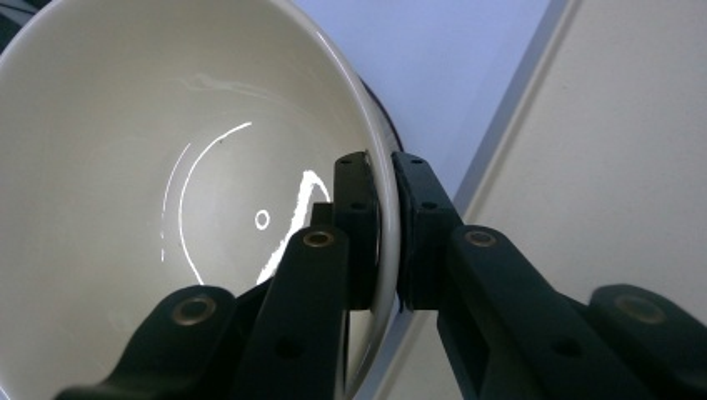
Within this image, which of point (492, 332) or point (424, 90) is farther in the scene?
point (424, 90)

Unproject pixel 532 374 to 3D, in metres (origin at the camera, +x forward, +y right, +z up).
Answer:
(0.046, 0.023, -0.022)

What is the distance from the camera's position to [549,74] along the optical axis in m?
0.186

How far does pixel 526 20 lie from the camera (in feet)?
0.636

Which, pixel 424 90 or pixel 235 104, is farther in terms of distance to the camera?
pixel 424 90

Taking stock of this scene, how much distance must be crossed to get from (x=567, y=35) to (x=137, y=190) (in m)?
0.232

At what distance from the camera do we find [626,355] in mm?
55

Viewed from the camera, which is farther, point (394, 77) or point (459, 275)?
point (394, 77)

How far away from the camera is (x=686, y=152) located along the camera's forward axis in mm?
174

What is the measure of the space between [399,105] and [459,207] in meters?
0.065

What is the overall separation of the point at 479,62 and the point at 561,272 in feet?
0.387

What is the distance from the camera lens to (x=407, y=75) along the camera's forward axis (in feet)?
0.663

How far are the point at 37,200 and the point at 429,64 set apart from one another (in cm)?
19.7

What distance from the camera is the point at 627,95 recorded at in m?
0.180

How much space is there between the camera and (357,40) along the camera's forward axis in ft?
0.684

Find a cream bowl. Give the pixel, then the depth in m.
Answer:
(167, 167), 0.177 m

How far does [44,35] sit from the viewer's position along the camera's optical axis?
12.1cm

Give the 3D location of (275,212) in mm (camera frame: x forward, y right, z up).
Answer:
(181, -38, -7)
